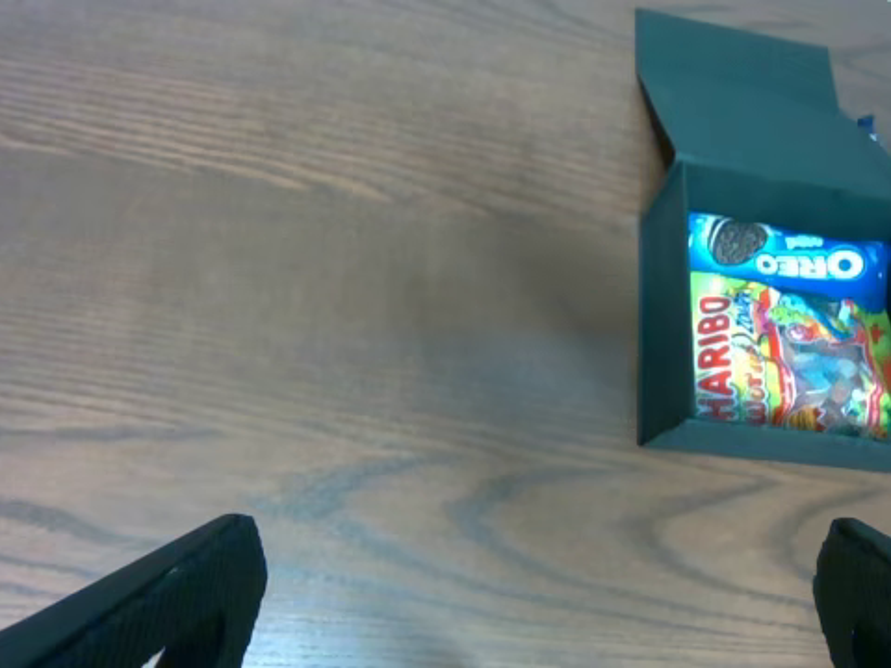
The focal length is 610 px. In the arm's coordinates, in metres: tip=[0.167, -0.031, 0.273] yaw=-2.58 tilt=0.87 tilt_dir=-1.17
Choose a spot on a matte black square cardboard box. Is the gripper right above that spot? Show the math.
Matte black square cardboard box: at (776, 164)
Going straight down, the gripper lands at: (441, 578)
Error right in the image ~ 0.220 m
Error up in the image ~ 0.282 m
Image right, in the arm's axes = (cos(yaw), sin(yaw)) = (cos(-2.58), sin(-2.58)) = (-0.846, -0.533)
Image up, in the arm's axes = (-sin(yaw), cos(yaw)) = (0.533, -0.846)
Move = error right * image right + error up * image up = 0.220 * (-0.846, -0.533) + 0.282 * (0.533, -0.846) = (-0.036, -0.356) m
Target = tip + move = (0.167, -0.031) + (-0.036, -0.356) = (0.131, -0.387) m
Length of the move = sqrt((-0.036)**2 + (-0.356)**2) = 0.358 m
Lined up (within 0.02 m)? 0.358 >= 0.02, so no
